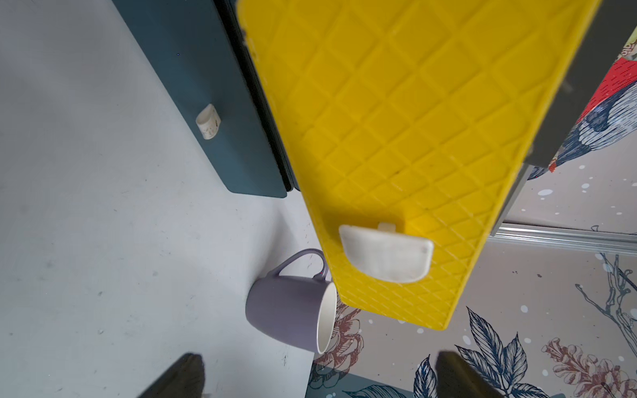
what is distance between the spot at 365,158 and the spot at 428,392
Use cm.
Roughly 73.0 centimetres.
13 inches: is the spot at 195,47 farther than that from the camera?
No.
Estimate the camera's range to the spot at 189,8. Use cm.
Roughly 16.4 centimetres.
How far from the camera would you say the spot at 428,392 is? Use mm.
Roughly 615 millimetres.
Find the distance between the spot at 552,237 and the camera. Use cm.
Roughly 71.7 centimetres.
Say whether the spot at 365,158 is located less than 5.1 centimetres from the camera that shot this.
No.
